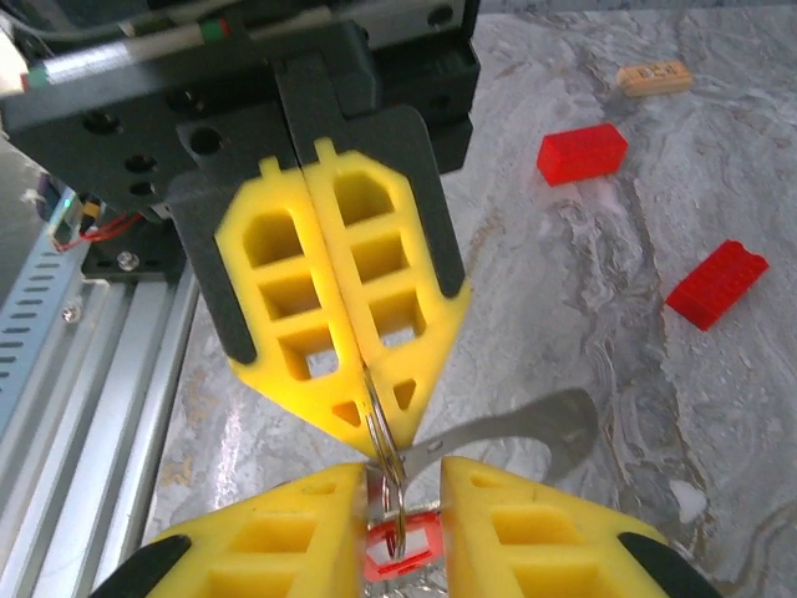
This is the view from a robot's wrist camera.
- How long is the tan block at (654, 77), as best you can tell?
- approximately 69 mm
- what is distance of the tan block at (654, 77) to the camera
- approximately 453 mm
